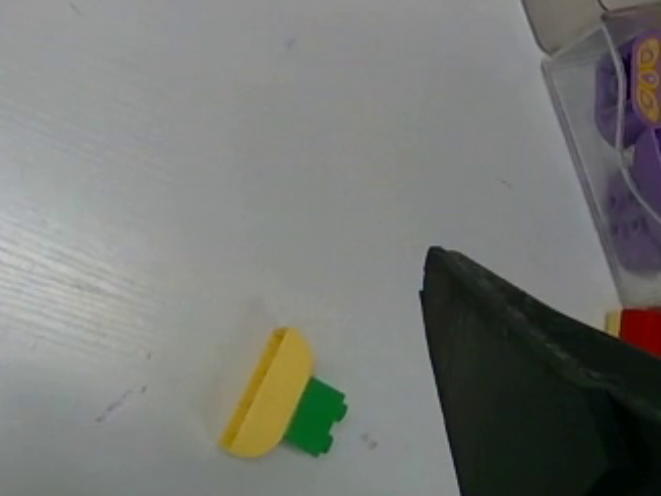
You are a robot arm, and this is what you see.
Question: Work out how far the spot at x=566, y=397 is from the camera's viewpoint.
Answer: 9.0 cm

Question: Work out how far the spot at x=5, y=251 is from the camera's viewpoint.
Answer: 37.0 cm

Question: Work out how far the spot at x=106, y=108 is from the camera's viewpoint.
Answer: 39.3 cm

